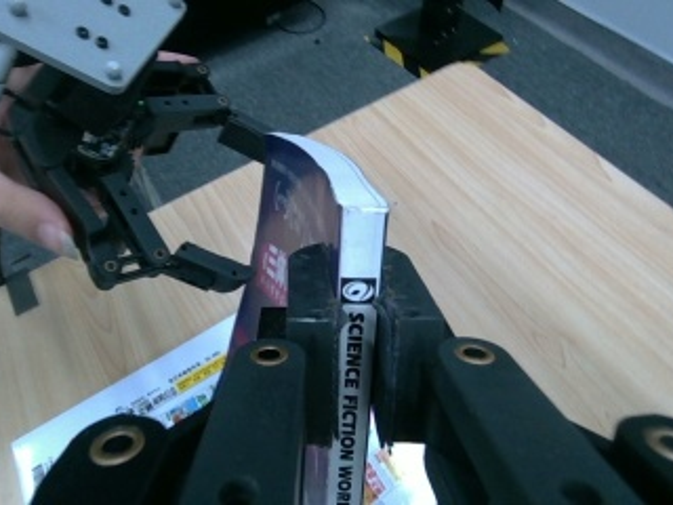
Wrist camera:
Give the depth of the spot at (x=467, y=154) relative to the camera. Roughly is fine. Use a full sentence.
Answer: The range from the camera to the spot at (x=467, y=154) is 459 mm.
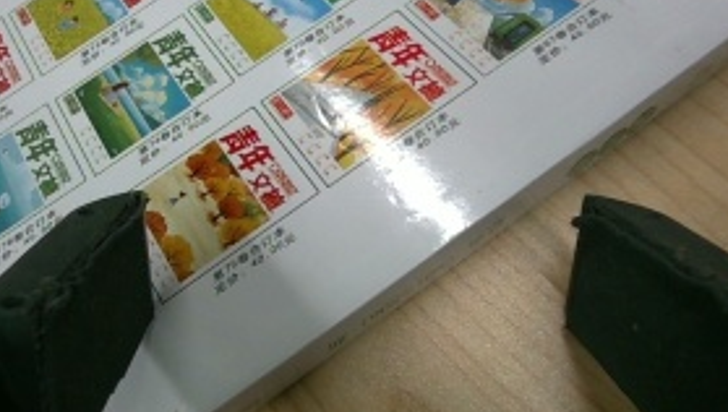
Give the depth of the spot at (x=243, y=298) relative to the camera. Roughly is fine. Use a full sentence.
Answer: The range from the camera to the spot at (x=243, y=298) is 100 mm.
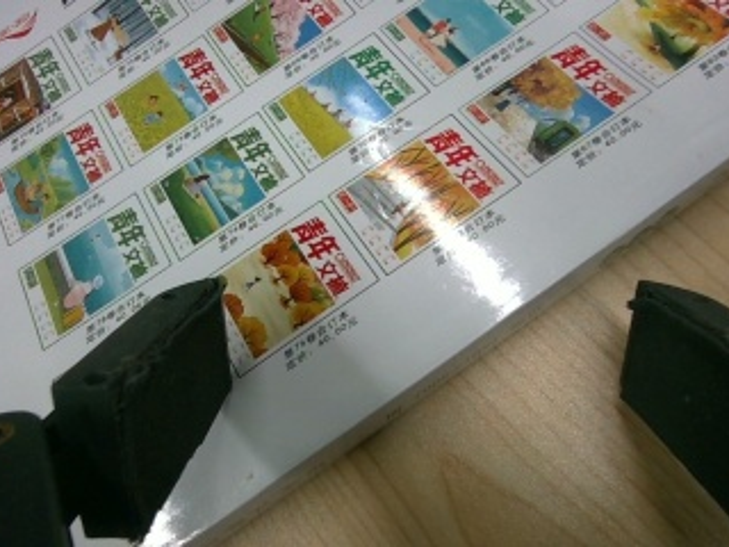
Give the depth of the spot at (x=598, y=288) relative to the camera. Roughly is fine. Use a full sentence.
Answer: The range from the camera to the spot at (x=598, y=288) is 108 mm.
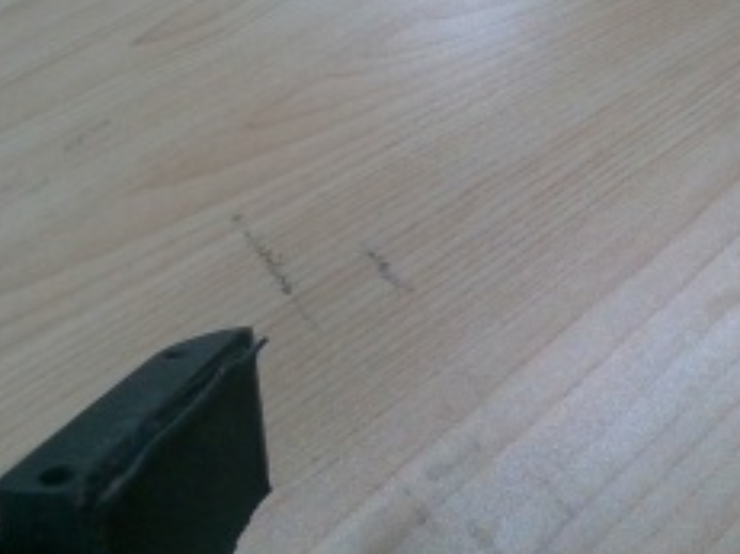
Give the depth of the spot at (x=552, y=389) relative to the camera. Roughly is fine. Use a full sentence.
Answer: The range from the camera to the spot at (x=552, y=389) is 143 mm.
